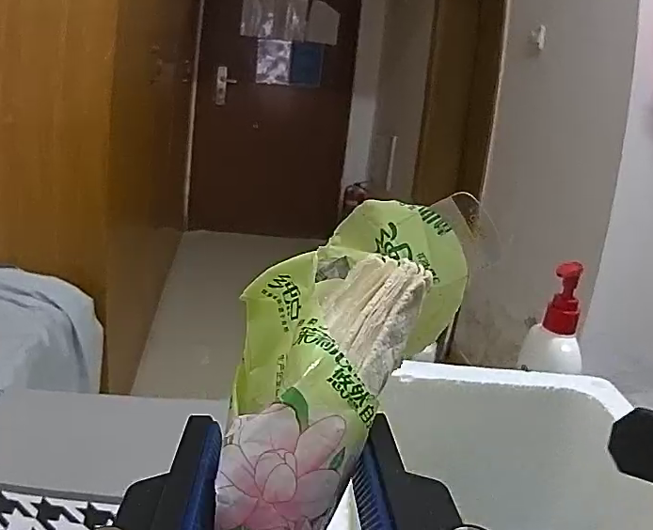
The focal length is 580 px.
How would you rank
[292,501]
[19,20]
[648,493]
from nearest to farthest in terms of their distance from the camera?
[292,501] < [648,493] < [19,20]

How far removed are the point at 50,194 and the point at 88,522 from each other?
1.102m

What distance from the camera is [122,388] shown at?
1.671 metres

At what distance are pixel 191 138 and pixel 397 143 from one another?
1393 millimetres

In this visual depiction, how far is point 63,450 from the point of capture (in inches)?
16.77

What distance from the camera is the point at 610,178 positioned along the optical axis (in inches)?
55.26

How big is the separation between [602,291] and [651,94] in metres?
0.550

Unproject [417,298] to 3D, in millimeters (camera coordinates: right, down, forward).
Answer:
(18, 7, 116)

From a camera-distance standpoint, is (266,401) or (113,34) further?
(113,34)

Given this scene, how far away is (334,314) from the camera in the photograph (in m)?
0.111

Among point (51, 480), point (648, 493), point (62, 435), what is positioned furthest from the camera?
point (62, 435)

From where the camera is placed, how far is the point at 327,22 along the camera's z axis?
3.636m

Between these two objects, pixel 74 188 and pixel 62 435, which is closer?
pixel 62 435

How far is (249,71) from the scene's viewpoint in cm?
366.3

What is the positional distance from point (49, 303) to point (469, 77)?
7.460 ft

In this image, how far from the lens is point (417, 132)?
2973 millimetres

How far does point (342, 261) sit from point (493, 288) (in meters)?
2.031

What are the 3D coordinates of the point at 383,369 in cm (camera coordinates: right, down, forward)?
(1.1, 2.0, 10.9)

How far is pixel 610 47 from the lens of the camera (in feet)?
4.537

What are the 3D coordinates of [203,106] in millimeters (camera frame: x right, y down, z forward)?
(-803, -1056, 3686)

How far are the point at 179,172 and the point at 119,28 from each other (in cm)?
200.4

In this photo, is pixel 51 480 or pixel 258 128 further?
pixel 258 128

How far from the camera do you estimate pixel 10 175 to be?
1242 millimetres
